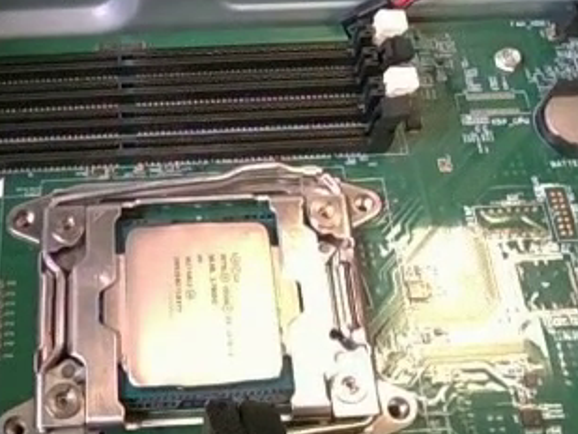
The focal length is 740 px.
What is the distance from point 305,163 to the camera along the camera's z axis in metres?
0.217

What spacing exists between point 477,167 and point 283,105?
0.059m

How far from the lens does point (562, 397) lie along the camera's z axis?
197 mm

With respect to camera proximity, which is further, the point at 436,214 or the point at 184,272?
the point at 436,214

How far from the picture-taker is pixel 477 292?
0.207 meters

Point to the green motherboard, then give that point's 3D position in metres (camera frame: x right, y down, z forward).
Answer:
[483,378], at (0.049, 0.041, 0.197)

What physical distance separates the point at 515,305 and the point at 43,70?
0.492 feet

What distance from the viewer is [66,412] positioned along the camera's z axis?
0.171 m

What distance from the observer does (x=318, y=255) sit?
0.199 m

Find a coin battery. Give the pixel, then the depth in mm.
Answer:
[575,113], 230 mm

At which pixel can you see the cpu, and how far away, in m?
(202, 302), 0.187 m

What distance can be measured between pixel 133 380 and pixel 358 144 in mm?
93

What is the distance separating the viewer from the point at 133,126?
21.1cm

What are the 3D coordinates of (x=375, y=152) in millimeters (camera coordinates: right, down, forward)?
(24, -19, 220)

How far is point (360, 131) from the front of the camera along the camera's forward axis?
218mm

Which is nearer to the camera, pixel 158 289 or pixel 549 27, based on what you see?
pixel 158 289

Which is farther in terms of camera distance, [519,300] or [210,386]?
[519,300]

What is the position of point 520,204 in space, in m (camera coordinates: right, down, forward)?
(0.065, -0.003, 0.220)

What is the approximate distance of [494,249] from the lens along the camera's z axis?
21.3 cm

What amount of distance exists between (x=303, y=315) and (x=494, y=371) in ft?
0.168
